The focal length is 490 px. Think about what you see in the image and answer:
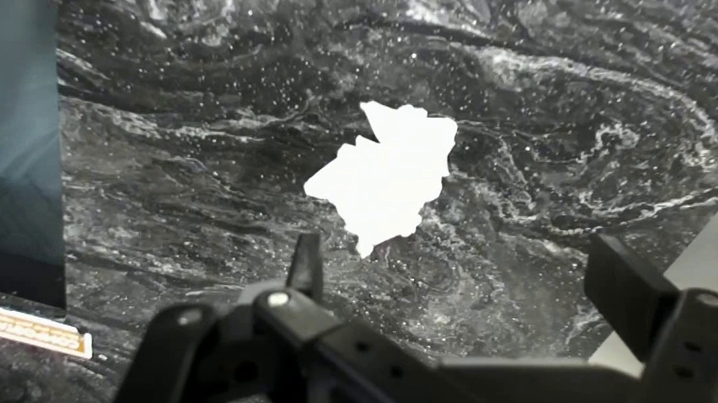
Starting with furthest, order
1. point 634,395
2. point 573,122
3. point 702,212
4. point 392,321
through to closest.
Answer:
1. point 392,321
2. point 702,212
3. point 573,122
4. point 634,395

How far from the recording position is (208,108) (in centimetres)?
26.3

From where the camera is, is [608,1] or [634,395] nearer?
[634,395]

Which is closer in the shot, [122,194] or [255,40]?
[255,40]

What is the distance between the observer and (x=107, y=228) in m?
0.315

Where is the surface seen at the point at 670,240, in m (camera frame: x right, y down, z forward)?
(0.181, 0.023, 0.285)

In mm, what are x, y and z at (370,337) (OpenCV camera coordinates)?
(2, 26, 94)

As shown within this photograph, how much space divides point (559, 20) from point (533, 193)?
9.4 centimetres

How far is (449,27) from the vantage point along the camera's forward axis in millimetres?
230

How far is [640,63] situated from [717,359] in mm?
185

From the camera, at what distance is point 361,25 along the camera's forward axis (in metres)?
0.233

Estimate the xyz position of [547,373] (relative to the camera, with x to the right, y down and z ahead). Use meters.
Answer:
(0.036, 0.033, 0.093)

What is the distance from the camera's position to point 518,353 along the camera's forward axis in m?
0.348

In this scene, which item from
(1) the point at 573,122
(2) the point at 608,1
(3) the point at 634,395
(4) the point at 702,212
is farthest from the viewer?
(4) the point at 702,212

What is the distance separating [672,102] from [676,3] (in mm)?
48

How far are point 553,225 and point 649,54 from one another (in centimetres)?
10.3

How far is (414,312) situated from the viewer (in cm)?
33.3

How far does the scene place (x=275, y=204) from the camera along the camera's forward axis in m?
0.294

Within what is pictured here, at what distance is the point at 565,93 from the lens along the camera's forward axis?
242 mm

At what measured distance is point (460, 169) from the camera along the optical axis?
0.271 metres

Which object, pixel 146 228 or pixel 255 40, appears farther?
pixel 146 228

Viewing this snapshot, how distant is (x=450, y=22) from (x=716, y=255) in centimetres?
21.3

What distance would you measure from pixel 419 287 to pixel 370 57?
0.154m
